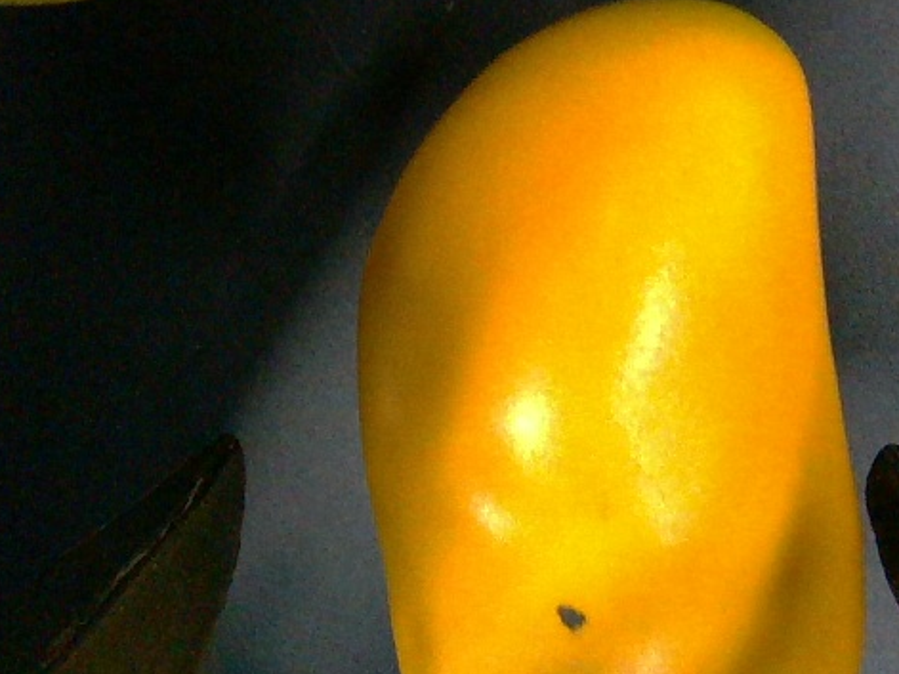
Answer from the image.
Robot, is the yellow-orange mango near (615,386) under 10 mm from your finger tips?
No.
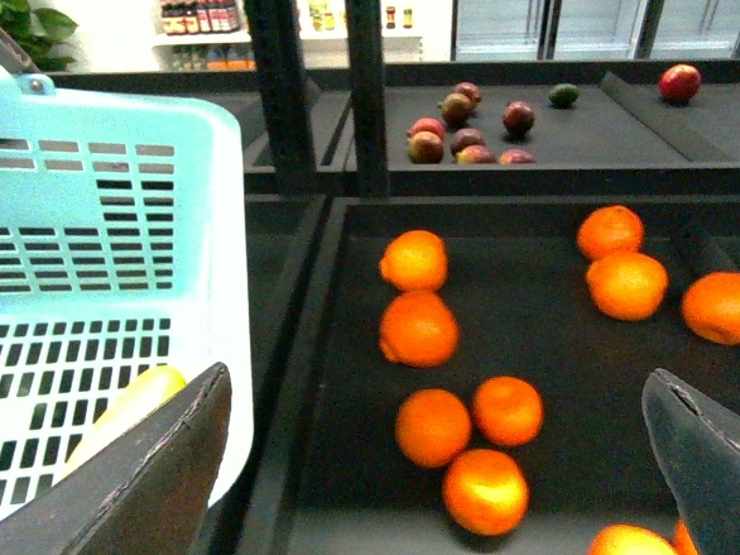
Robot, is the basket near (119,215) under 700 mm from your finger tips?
Yes.
